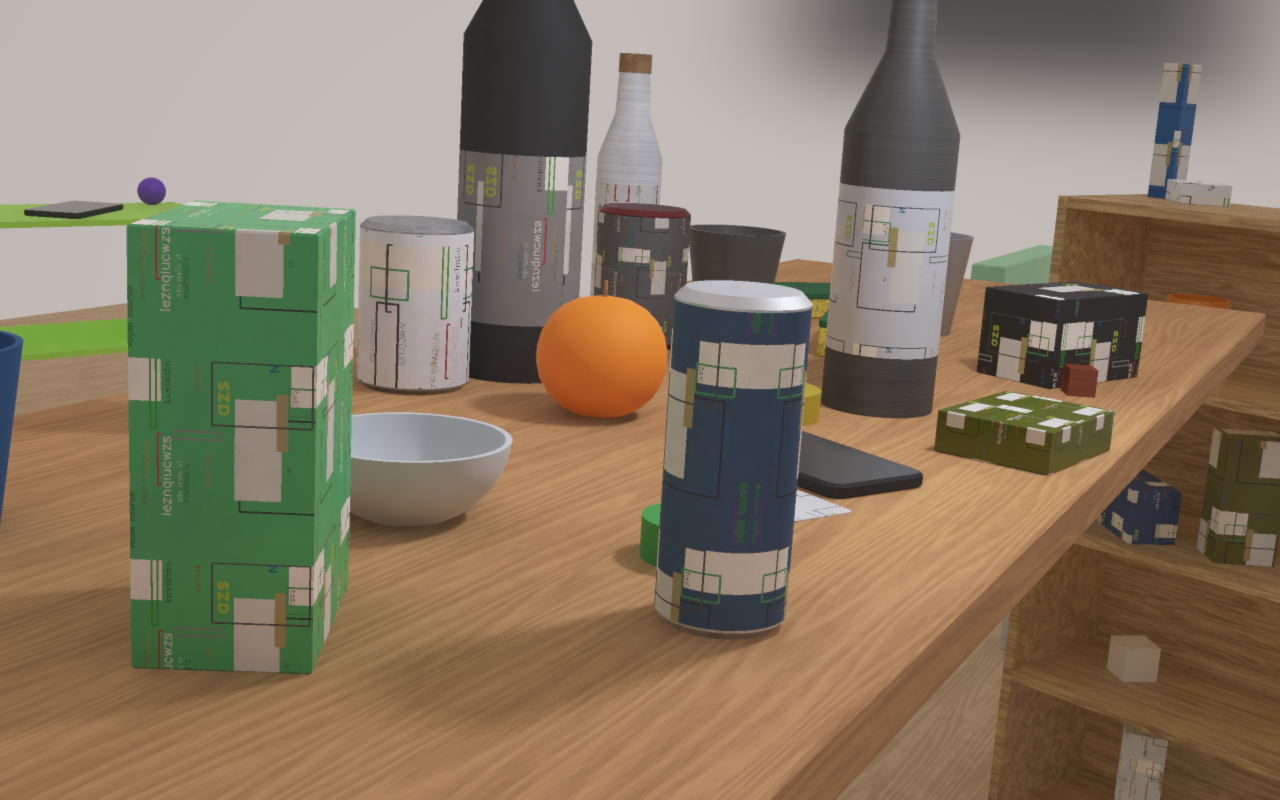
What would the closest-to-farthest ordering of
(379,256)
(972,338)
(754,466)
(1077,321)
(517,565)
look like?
(754,466)
(517,565)
(379,256)
(1077,321)
(972,338)

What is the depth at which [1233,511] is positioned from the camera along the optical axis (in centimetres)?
205.6

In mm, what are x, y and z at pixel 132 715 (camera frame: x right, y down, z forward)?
(-164, 102, 487)

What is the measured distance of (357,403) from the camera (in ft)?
3.11

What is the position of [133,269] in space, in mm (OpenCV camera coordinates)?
(-166, -43, 494)

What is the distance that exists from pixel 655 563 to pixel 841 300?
38.4cm

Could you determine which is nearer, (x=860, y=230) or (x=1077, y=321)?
(x=860, y=230)

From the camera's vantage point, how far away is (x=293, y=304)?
0.50m

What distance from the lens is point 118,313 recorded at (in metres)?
6.30

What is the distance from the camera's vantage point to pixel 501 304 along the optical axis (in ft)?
3.36

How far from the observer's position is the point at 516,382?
3.400ft

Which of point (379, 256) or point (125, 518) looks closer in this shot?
point (125, 518)

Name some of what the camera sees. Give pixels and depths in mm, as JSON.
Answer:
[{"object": "box", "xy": [1024, 432], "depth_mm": 875}]

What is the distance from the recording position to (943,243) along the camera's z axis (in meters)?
0.99

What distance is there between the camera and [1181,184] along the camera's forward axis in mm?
2133

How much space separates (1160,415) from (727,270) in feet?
1.31

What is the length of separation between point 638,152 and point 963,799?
1.46 m

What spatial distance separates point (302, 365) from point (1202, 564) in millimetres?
1809
